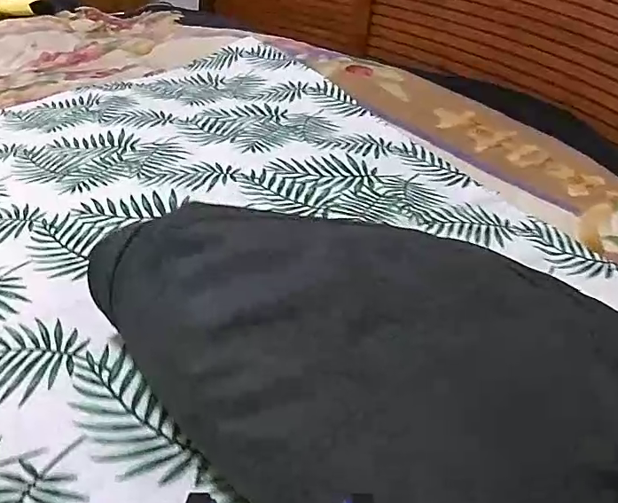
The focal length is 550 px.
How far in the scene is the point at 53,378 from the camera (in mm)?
291

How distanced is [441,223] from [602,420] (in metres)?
0.311

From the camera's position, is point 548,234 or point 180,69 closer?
point 548,234

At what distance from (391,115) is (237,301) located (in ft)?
1.773

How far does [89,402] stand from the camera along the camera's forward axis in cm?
27.7

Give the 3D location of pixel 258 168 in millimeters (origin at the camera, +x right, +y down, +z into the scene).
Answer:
(-52, -89, 569)

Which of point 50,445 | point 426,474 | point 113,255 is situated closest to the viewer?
point 426,474

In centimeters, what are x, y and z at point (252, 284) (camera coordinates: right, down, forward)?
(-2.6, 1.5, 25.1)

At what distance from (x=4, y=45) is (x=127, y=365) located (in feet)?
4.049

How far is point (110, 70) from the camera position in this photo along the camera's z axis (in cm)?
95.4

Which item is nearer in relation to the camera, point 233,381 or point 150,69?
point 233,381

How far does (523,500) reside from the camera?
0.548ft

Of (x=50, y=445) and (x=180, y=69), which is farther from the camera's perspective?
(x=180, y=69)

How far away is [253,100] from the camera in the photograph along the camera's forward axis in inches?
29.92

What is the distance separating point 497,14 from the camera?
866 millimetres

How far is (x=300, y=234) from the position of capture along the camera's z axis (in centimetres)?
27.4

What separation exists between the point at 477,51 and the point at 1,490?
97.6 cm

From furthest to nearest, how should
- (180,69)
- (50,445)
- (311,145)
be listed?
(180,69) > (311,145) > (50,445)

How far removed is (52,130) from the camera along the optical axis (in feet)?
2.136

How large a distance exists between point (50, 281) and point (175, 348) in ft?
0.624

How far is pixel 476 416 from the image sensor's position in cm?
20.0

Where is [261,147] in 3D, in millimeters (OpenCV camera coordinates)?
(-53, -120, 617)

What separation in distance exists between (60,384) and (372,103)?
0.588m
